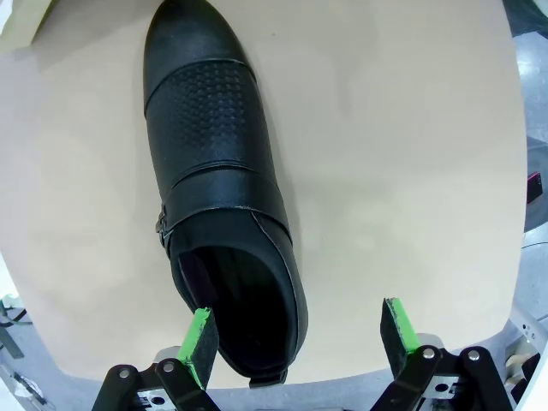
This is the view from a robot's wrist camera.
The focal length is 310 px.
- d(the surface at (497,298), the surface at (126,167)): 39.0 centimeters
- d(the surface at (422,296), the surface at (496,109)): 18.6 centimeters
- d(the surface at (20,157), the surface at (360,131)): 33.4 centimeters
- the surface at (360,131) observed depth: 22.5 centimeters
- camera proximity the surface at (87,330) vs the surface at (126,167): the surface at (126,167)
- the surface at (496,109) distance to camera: 21.0 centimeters
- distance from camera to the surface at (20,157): 24.5 centimeters
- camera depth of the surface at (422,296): 26.4 centimeters
